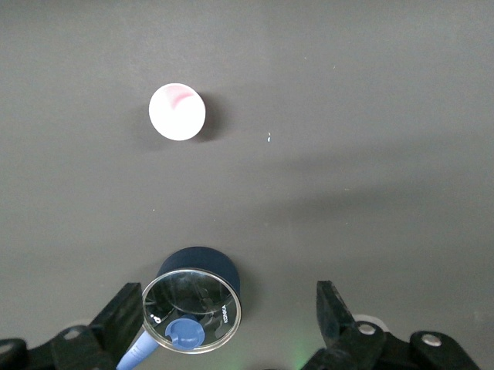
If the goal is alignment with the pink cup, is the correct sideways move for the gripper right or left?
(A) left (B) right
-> A
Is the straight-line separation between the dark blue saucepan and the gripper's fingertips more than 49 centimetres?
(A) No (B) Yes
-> A
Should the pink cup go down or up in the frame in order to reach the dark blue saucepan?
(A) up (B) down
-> B
